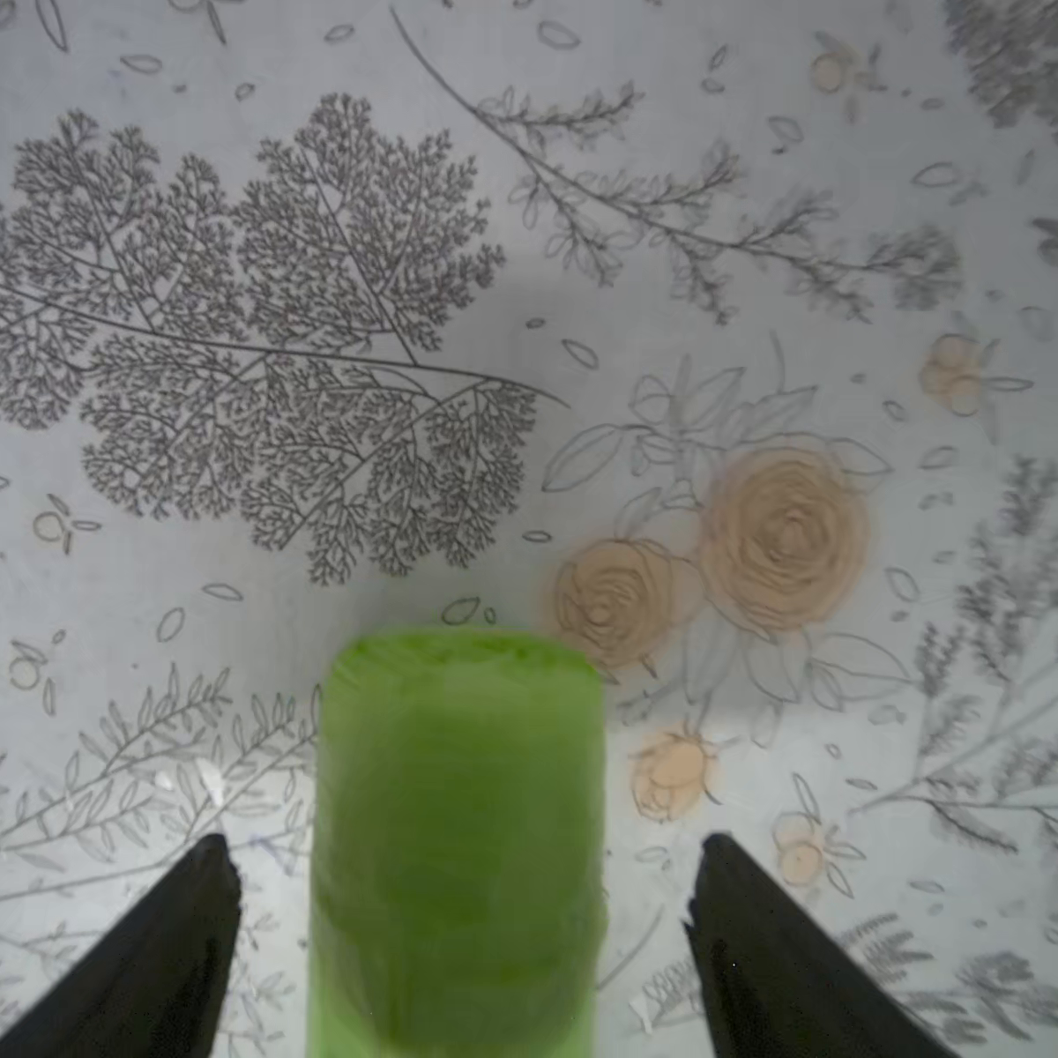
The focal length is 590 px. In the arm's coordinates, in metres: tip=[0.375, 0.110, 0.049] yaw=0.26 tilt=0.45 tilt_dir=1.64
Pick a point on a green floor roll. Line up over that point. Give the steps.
Green floor roll: pixel (455, 733)
Going straight down, the gripper lands at: (468, 867)
Error right in the image ≈ -0.003 m
Error up in the image ≈ 0.024 m
Image right, in the arm's axes = (cos(yaw), sin(yaw)) = (cos(0.26), sin(0.26)) = (0.966, 0.257)
Image up, in the arm's axes = (-sin(yaw), cos(yaw)) = (-0.257, 0.966)
Move = error right × image right + error up × image up = -0.003 × (0.966, 0.257) + 0.024 × (-0.257, 0.966) = (-0.009, 0.022) m
New position = tip + move = (0.375, 0.110) + (-0.009, 0.022) = (0.366, 0.132) m
Length of the move = √((-0.009)² + 0.022²) = 0.024 m
Lined up before the move (within 0.02 m)? 0.024 ≥ 0.02, so no
